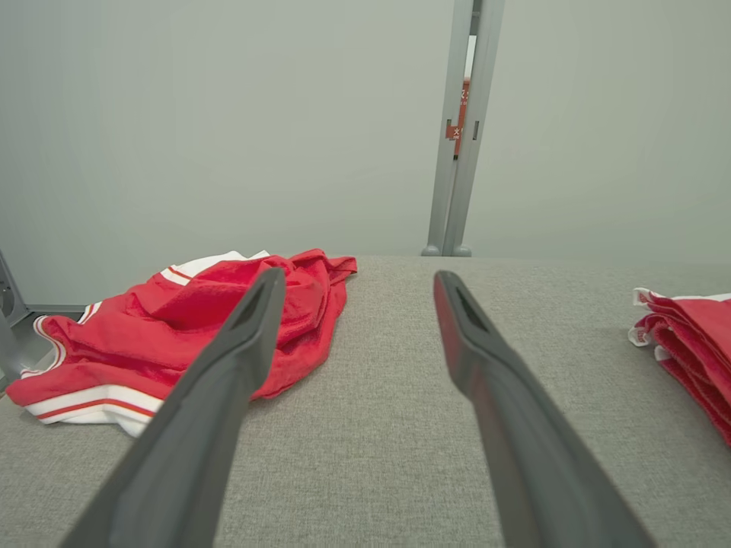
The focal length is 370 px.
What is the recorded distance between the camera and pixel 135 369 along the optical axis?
27.2 centimetres

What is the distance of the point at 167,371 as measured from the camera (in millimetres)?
258

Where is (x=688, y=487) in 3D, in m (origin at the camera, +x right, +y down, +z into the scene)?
(0.191, 0.126, 0.223)

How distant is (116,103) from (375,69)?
47.7cm

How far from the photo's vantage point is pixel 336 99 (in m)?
0.659

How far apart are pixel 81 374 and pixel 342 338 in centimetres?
19.6

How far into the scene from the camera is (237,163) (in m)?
0.703

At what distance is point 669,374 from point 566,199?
1.802ft

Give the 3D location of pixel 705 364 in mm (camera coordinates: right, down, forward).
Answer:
(226, 60, 253)

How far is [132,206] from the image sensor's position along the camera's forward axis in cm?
73.0

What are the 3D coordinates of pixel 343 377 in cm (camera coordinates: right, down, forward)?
(-1.7, 7.9, 28.6)

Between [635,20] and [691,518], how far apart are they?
746mm

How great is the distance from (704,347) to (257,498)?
311mm

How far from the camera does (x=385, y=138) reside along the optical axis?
697 millimetres

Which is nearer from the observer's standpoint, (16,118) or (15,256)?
(16,118)

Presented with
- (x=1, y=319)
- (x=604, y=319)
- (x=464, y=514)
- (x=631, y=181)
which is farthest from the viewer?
(x=631, y=181)

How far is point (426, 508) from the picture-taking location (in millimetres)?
209

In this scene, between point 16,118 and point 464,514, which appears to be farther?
point 16,118

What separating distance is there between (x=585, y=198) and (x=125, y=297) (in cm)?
81.8

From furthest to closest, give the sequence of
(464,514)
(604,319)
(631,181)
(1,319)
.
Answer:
(631,181) > (1,319) > (604,319) > (464,514)

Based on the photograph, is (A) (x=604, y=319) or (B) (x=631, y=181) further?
(B) (x=631, y=181)

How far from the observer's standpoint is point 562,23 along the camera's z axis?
61.5 centimetres

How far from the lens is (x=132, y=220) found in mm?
745
